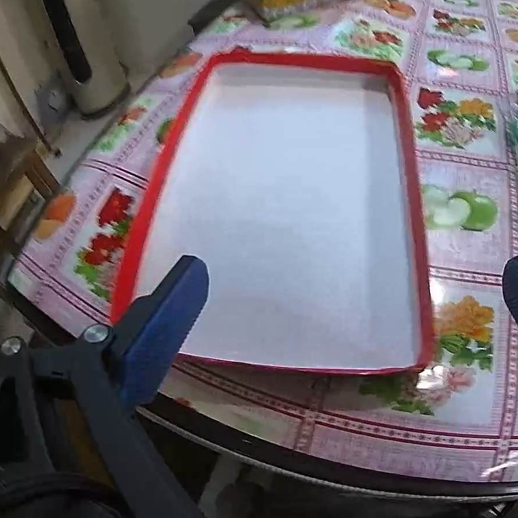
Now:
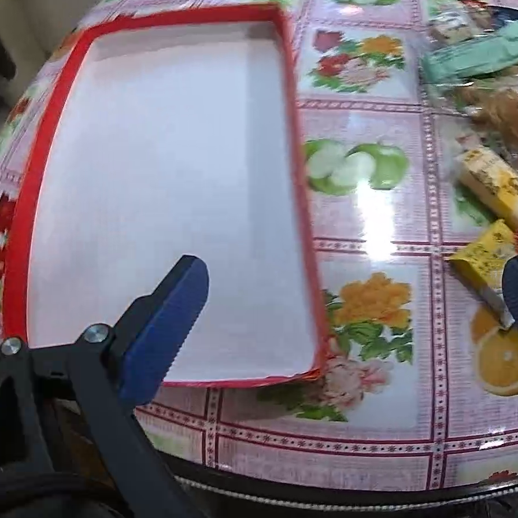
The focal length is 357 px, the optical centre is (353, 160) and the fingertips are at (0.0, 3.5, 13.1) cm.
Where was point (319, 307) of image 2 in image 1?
[425, 316]
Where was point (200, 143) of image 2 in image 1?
[323, 173]
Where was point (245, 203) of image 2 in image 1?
[362, 226]
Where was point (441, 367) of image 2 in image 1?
[514, 376]
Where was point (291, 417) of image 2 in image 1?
[386, 409]
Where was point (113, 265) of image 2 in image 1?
[231, 267]
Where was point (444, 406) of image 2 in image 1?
[513, 408]
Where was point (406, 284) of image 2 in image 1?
[490, 307]
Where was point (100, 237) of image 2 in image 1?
[218, 242]
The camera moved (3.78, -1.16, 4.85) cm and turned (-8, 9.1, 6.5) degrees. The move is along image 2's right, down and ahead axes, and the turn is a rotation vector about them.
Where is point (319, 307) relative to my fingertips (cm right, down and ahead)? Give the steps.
In image 1: (425, 316)
Lens distortion: too large to triangulate
Depth by eye ≈ 16.5 cm
Right of the camera ≈ -1.7 cm
Down from the camera ≈ 7.2 cm
Offset = (right, down, depth) − fingertips = (-1.7, 7.2, 16.5) − (0.0, 3.5, 13.1) = (-1.7, 3.7, 3.4) cm
Between the fingers? no
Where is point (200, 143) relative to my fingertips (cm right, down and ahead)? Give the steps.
In image 1: (323, 173)
Lens distortion: too large to triangulate
Depth by eye ≈ 23.6 cm
Right of the camera ≈ -10.8 cm
Down from the camera ≈ -1.2 cm
Offset = (right, down, depth) − fingertips = (-10.8, -1.2, 23.6) − (0.0, 3.5, 13.1) = (-10.8, -4.7, 10.5) cm
Between the fingers? no
